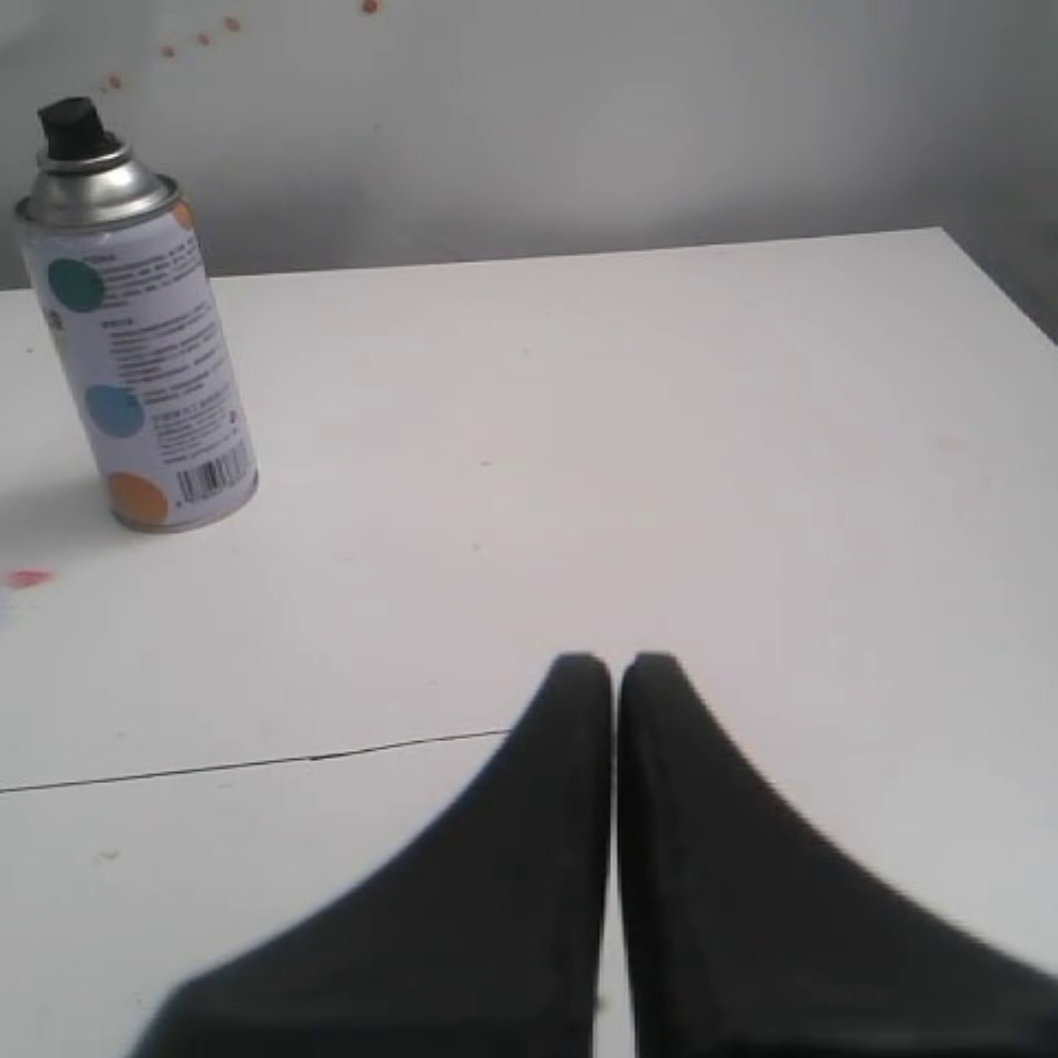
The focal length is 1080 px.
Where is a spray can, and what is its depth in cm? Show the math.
Position in the image: (135, 360)
Edge pixels: (61, 99), (204, 526)
Span in the image = √((204 − 61)² + (526 − 99)²) = 450 px
Physical span ≈ 17.1 cm
Distance = focal length × physical span ÷ span in the image = 1080 × 17.1 ÷ 450 = 41.0 cm
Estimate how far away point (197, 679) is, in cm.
38.4
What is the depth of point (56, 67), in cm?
66.9
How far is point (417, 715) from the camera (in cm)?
36.6
